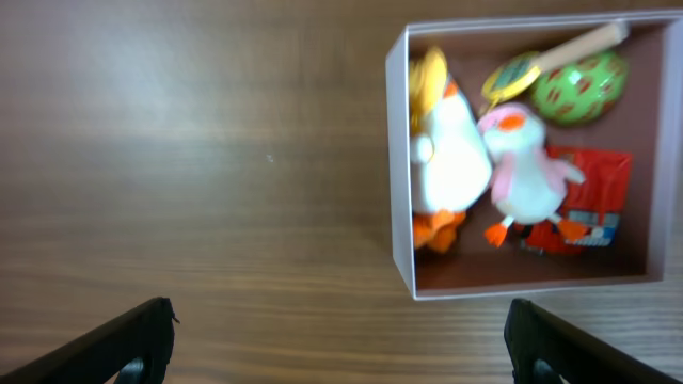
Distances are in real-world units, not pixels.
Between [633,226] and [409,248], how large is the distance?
18.5 cm

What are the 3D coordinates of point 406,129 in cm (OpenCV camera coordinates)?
(4.3, -4.3, 23.7)

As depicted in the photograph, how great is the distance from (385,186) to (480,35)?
149mm

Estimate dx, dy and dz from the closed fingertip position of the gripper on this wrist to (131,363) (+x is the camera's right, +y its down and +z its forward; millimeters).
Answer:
(-48, 6, -16)

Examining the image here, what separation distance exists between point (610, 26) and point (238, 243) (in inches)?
13.54

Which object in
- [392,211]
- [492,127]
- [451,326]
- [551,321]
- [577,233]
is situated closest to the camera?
[551,321]

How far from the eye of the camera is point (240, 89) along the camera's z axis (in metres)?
0.319

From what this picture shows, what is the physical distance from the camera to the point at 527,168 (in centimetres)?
26.1

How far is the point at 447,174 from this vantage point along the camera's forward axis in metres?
0.262

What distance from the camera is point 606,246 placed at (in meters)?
0.290

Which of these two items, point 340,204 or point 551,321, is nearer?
point 551,321

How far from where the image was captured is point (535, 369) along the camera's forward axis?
8.2cm

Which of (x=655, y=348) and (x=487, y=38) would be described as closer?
(x=487, y=38)

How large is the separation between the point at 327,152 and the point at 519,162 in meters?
0.164

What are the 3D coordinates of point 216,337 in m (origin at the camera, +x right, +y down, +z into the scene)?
(-0.131, 0.150, 0.356)

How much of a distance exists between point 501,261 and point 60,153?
1.397 ft

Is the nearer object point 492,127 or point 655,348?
point 492,127

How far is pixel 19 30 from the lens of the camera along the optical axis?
1.015ft

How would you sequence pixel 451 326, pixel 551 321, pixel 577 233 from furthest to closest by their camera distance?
pixel 451 326, pixel 577 233, pixel 551 321

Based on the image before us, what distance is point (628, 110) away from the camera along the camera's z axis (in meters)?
0.275

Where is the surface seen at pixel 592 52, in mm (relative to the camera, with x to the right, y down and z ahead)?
(179, -100, 245)

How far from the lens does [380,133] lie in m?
0.327

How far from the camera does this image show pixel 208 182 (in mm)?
331

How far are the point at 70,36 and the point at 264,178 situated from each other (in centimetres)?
21.5

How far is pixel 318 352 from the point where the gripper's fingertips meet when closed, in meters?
0.297

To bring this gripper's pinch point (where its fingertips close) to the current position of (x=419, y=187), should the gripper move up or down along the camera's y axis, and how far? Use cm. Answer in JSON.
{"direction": "up", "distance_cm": 3.8}

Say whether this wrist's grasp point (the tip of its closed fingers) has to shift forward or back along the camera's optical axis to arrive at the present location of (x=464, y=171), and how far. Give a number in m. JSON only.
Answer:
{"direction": "forward", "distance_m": 0.166}
